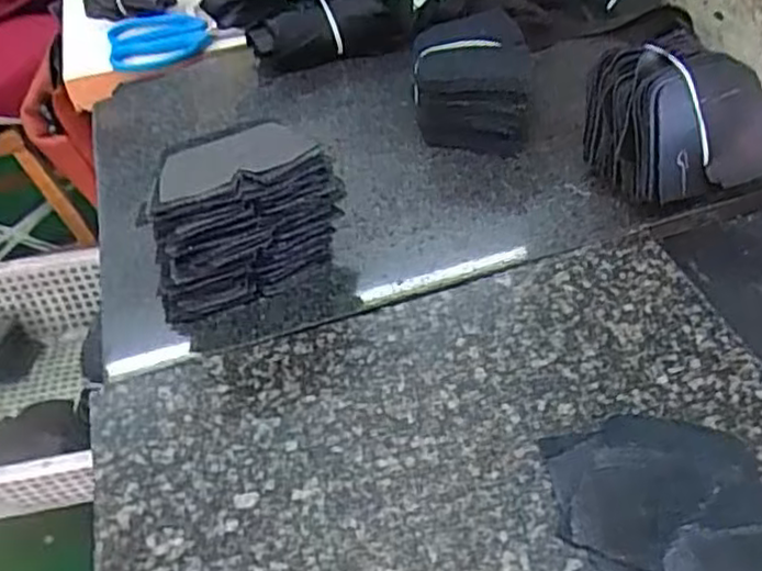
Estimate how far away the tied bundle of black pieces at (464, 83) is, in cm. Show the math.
Endpoints: (490, 9), (490, 154)
True span ≈ 11.0 cm
Apparent span = 154 − 9 = 145 px
Focal length ≈ 750 px
Depth = focal length × true span ÷ apparent span = 750 × 11.0 ÷ 145 = 56.9 cm
